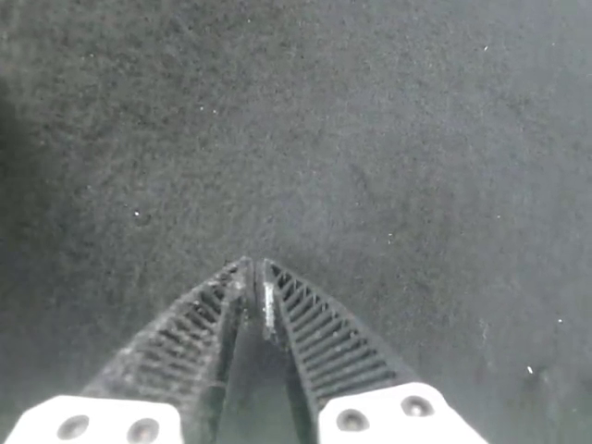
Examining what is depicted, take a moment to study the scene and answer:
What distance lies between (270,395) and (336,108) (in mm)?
118

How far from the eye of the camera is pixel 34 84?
14.8 centimetres

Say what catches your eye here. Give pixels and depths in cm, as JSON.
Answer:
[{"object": "black table", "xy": [417, 139], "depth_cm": 19.3}]

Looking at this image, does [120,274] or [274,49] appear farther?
[274,49]

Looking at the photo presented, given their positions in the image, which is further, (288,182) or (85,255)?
(288,182)

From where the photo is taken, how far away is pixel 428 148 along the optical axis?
0.637 ft

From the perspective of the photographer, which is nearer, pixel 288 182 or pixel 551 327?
pixel 288 182

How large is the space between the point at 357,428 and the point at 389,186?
12.2cm

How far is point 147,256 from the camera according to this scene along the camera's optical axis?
0.15 m

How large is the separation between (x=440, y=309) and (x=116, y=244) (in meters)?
0.13

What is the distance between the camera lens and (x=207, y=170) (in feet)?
0.53

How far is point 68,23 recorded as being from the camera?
0.15 m

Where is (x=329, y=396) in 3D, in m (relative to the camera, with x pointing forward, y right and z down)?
(0.084, 0.008, 0.036)

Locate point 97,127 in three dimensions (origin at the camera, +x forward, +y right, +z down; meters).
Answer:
(0.152, -0.069, -0.032)

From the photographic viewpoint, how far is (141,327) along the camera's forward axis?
0.474 feet

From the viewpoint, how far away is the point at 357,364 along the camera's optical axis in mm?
92

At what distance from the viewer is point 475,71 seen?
0.21 meters

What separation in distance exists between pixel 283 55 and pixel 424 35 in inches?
2.93
